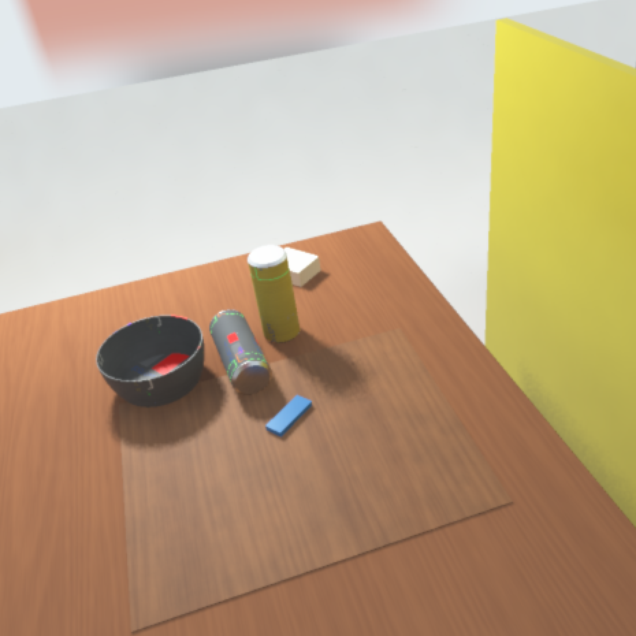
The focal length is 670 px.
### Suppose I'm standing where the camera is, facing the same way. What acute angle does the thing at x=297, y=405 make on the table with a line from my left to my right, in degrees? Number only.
53

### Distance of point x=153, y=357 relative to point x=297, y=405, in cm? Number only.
25

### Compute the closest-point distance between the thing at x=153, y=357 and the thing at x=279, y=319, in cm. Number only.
8

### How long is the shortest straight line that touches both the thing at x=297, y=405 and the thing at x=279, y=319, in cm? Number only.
12

